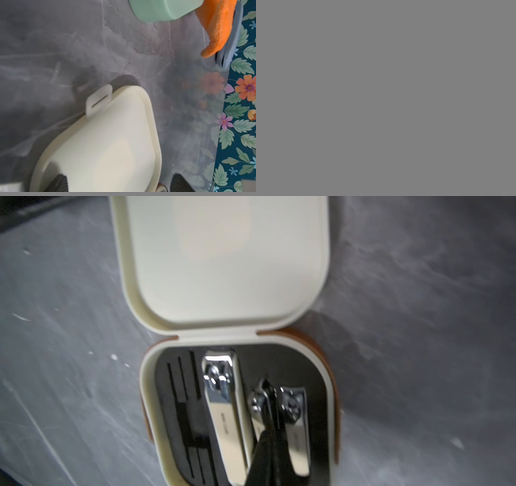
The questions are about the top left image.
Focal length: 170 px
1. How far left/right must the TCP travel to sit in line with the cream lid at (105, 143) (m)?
left: 0.013 meters
